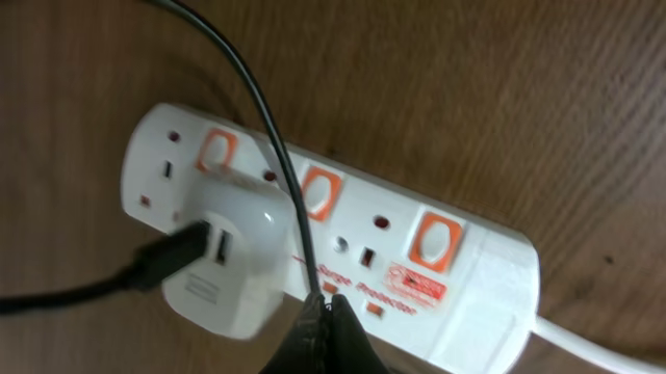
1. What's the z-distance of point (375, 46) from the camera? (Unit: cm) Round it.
About 16 cm.
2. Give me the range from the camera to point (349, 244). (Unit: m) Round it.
About 0.15 m.
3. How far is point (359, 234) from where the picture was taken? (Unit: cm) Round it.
About 15 cm.
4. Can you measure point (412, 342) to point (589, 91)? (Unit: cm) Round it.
About 13 cm.
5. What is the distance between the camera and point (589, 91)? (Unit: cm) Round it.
About 14 cm.
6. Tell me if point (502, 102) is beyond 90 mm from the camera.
Yes.
